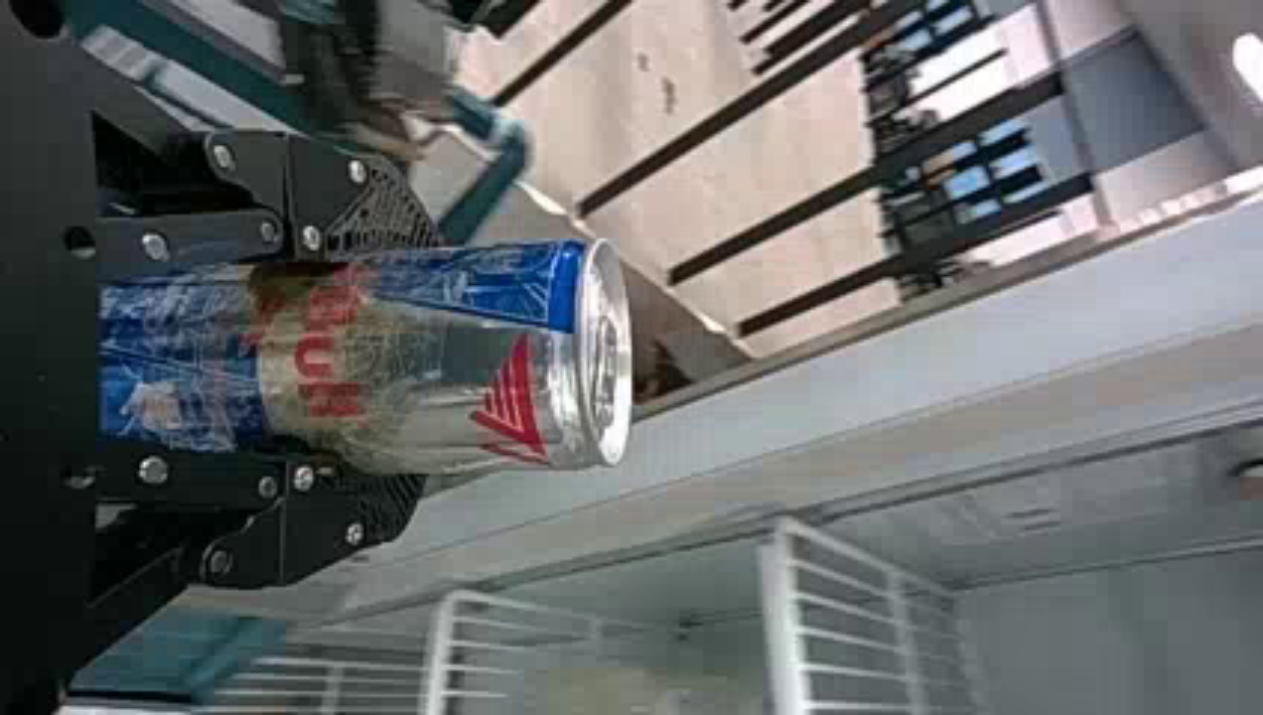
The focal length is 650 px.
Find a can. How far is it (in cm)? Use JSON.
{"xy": [424, 361], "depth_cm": 13.1}
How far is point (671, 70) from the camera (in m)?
2.042
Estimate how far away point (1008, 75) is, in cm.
444.2
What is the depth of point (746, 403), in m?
0.307
